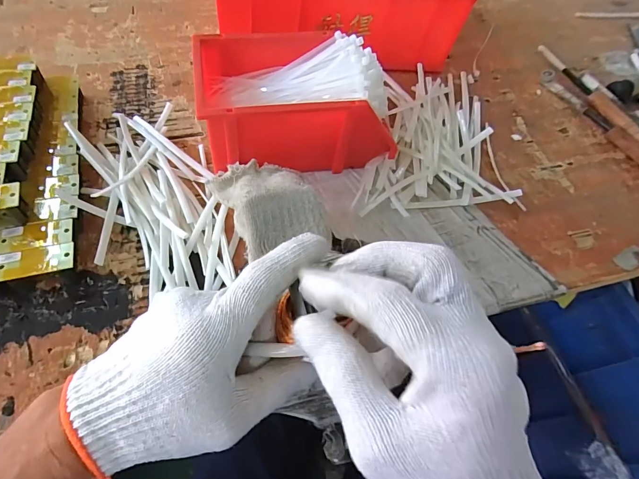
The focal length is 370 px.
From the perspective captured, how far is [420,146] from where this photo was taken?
0.52 metres

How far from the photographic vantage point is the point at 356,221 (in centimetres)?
47.3

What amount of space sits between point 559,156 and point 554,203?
0.11 metres

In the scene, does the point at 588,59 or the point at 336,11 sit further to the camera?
the point at 588,59

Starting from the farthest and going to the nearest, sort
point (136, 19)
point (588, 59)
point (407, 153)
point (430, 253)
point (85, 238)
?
point (588, 59) > point (136, 19) > point (407, 153) > point (85, 238) > point (430, 253)

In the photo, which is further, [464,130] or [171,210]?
[464,130]

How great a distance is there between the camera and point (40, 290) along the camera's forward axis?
1.187ft

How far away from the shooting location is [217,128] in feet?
1.30

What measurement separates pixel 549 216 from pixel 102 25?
0.80 metres

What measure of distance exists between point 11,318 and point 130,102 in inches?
13.67

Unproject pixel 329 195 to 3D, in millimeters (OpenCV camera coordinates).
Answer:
(12, -59, 492)

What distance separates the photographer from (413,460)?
15.7 centimetres

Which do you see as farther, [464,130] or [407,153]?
[464,130]

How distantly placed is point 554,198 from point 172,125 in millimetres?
555

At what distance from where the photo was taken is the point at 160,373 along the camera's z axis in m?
0.18

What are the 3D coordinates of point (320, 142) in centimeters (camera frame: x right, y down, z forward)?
(-0.1, -12.2, 46.4)

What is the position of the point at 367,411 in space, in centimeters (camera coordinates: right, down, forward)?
(2.1, 7.8, 16.8)

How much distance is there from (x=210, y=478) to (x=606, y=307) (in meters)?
0.64

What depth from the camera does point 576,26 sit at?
0.87 m

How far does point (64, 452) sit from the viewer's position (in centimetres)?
17.2

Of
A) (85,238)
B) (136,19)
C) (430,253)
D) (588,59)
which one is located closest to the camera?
(430,253)

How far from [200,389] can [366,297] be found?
9.6 cm

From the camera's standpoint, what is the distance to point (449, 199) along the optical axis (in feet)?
1.67
